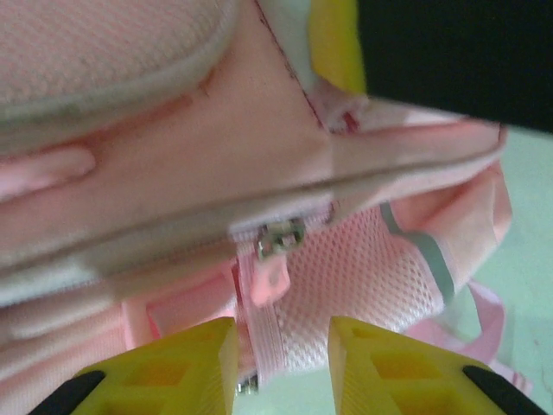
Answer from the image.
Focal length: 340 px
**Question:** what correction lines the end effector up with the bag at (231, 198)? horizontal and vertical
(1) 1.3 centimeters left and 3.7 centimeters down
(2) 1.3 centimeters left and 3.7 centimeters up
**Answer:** 2

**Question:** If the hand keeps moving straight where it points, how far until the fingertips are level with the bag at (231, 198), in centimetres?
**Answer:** 0.9 centimeters

